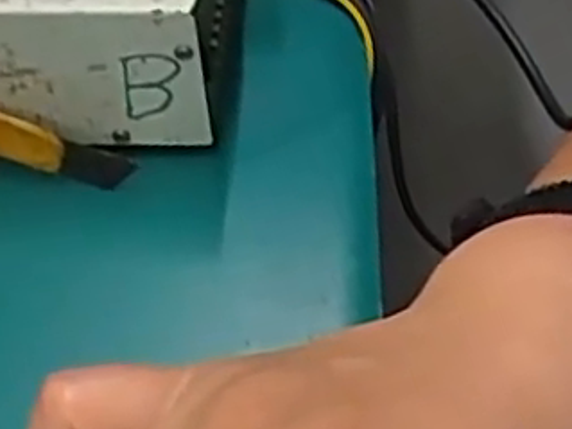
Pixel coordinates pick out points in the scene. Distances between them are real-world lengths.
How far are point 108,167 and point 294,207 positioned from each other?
0.225ft

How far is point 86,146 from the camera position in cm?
41.4

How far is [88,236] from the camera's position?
407 millimetres

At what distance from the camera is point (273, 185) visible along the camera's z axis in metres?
0.41

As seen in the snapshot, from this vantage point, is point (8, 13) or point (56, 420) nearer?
point (56, 420)

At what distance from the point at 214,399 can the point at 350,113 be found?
23.1 cm

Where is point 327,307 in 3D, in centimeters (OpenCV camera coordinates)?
(1.4, 3.1, 37.7)

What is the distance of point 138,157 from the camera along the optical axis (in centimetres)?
41.7

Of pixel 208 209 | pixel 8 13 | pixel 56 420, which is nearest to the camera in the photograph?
pixel 56 420

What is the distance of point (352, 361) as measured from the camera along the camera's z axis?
21.9 cm

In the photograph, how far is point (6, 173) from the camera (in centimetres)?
41.3

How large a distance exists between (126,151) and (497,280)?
20.2 cm

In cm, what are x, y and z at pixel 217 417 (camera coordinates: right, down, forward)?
(-1.2, 3.7, 20.7)

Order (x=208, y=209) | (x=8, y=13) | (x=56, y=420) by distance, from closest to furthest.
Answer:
(x=56, y=420)
(x=8, y=13)
(x=208, y=209)

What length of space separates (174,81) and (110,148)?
1.70 inches

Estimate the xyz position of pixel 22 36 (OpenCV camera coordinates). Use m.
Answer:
(-0.089, -0.060, 0.382)

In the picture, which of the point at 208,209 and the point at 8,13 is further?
the point at 208,209

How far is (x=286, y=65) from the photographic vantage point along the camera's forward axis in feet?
1.47

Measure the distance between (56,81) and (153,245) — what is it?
0.219 ft

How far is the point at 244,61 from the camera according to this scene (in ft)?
1.48

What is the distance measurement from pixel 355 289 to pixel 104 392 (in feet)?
0.54

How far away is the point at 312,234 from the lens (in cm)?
39.9
